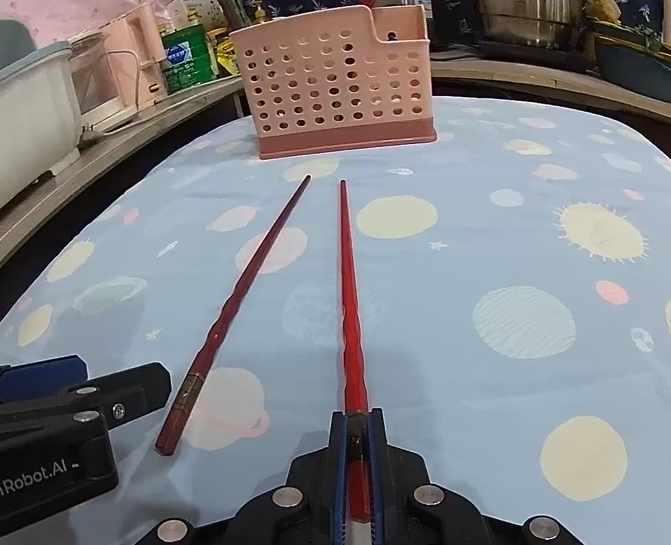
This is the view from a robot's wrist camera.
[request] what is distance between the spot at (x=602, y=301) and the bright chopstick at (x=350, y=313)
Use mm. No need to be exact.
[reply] 128
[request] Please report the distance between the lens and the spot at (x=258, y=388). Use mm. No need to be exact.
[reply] 151
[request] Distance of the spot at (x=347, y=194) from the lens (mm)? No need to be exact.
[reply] 274
